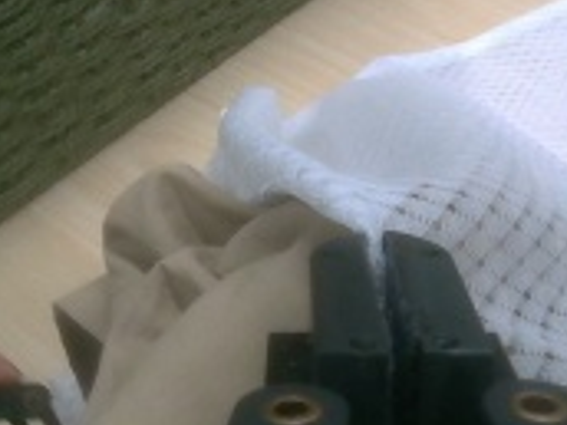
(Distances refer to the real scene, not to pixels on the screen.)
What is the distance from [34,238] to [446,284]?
28.0cm

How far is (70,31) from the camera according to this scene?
12.32 inches

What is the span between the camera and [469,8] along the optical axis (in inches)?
16.33

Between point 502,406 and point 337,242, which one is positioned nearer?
point 502,406

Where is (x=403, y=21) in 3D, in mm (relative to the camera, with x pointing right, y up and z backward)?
(69, 109, -411)

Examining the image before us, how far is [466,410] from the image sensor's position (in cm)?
7.6

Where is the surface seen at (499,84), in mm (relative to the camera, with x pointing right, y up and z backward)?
(112, 67, -370)

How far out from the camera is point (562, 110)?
35.7 cm

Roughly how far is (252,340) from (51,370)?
0.668 feet

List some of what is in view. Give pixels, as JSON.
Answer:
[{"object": "cloth", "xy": [173, 258]}]

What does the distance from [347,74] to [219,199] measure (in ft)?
0.770

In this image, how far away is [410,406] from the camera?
7.9cm

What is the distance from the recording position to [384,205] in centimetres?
13.9

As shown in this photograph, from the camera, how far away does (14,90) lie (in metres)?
0.307

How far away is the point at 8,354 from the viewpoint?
11.79 inches

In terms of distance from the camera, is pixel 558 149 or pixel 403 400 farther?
pixel 558 149

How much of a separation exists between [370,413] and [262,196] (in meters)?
0.089

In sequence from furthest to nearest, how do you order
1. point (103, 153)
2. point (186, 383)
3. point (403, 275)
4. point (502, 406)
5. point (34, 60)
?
1. point (103, 153)
2. point (34, 60)
3. point (186, 383)
4. point (403, 275)
5. point (502, 406)
